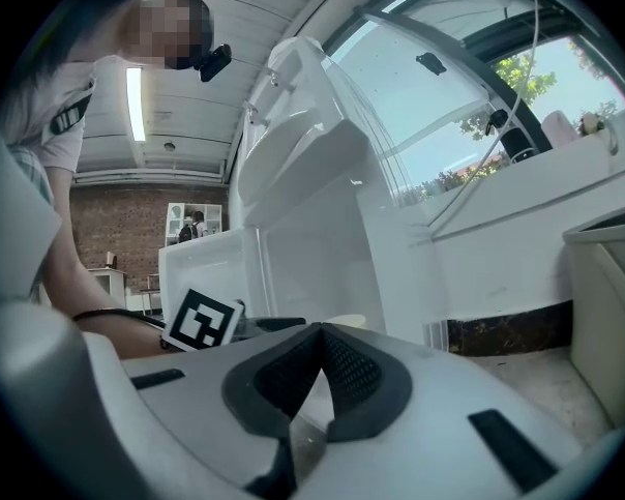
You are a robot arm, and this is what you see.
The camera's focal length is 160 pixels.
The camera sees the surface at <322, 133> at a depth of 5.5 in.
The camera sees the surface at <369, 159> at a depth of 5.9 in.
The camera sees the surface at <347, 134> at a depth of 5.3 in.
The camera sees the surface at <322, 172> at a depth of 7.3 in.
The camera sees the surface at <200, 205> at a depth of 108.1 in.
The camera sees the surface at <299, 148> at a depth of 6.4 in.
